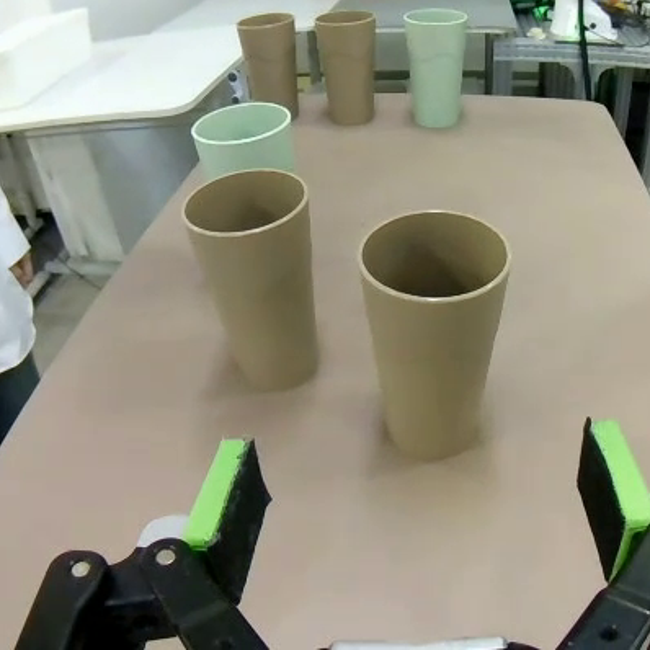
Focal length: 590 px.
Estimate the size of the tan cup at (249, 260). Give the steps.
Physical span ≈ 17.1 cm
Edge pixels: (243, 171), (258, 388)
Span in pixels = sqrt((258 - 243)^2 + (388 - 171)^2) = 218 px
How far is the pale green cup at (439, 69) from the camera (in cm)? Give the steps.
Physical span ≈ 7.4 cm
Edge pixels: (410, 69), (463, 69)
Span in pixels = 463 - 410 = 53 px
Distance from the camera = focal length * physical span / span in pixels = 590 * 7.4 / 53 = 82.4 cm
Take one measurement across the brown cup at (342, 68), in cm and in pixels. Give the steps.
Physical span ≈ 7.1 cm
Edge pixels: (324, 68), (373, 68)
Span in pixels = 373 - 324 = 49 px
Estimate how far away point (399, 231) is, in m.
0.369
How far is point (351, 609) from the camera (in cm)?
31.9
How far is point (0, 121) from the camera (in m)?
1.149
